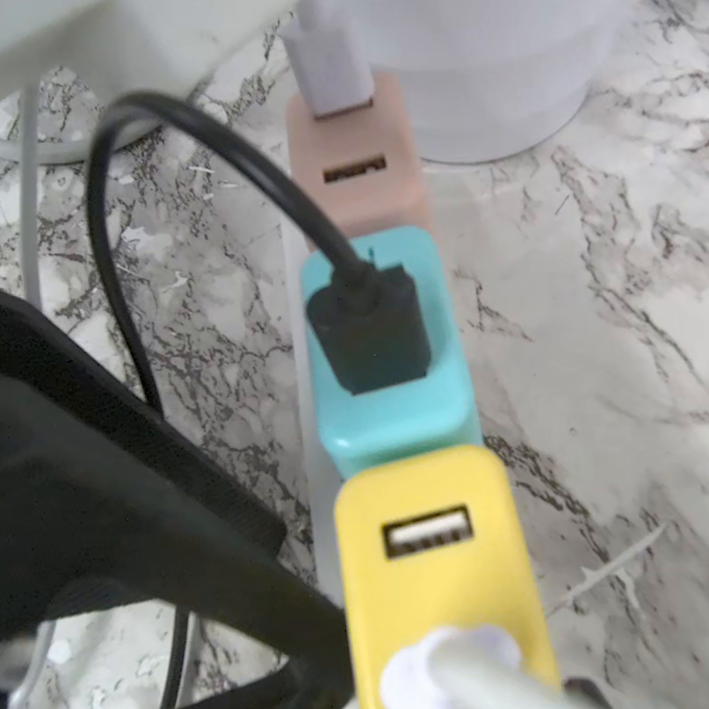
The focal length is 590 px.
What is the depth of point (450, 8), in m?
0.15
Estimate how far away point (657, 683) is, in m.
0.13
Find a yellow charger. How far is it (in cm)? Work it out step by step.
Position in the image: (436, 565)
Endpoints: (351, 646), (539, 600)
Size in pixels = √((539 - 351)² + (646 - 600)²) = 194 px
Physical size ≈ 2.9 cm
Distance from the camera = focal length · physical size / size in pixels = 590 · 2.9 / 194 = 8.8 cm
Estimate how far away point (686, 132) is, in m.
0.20
